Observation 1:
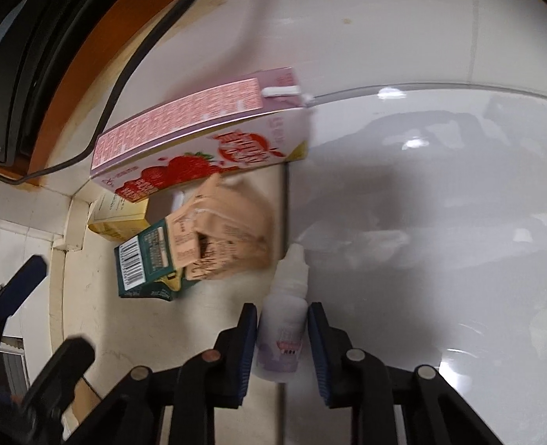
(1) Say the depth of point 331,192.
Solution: The scene depth at point 331,192 is 14.0 centimeters.
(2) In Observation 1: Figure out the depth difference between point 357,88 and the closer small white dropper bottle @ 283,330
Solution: The extra depth of point 357,88 over the small white dropper bottle @ 283,330 is 3.8 centimeters.
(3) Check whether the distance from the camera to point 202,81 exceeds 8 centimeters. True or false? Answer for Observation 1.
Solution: True.
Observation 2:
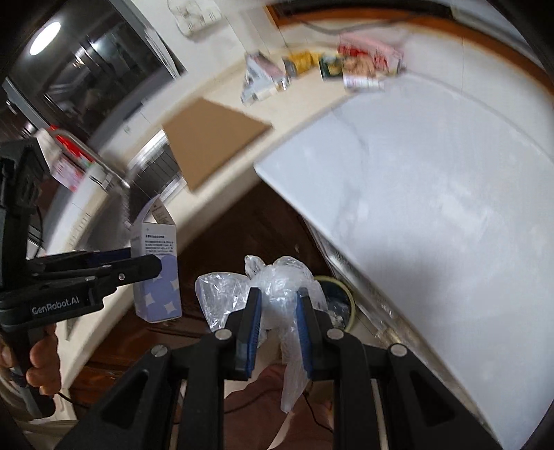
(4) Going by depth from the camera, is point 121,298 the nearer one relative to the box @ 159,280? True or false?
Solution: False.
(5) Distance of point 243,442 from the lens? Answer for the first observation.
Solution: The estimated depth of point 243,442 from the camera is 11.5 centimeters.
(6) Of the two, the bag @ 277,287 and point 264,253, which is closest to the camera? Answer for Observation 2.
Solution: From the camera's viewpoint, the closer of the bag @ 277,287 and point 264,253 is the bag @ 277,287.
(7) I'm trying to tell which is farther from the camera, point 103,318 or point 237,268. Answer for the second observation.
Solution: Between point 103,318 and point 237,268, the more distant from the lens is point 237,268.
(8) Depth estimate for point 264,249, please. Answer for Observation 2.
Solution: Point 264,249 lies at roughly 48.3 centimeters from the camera.
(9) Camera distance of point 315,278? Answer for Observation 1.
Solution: Along the camera's viewing axis, point 315,278 is 13.0 centimeters out.
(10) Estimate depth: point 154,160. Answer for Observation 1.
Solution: Seen from the camera, point 154,160 lies at a depth of 12.6 centimeters.
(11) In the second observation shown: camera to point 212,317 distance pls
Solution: The distance from the camera to point 212,317 is 15.1 centimeters.
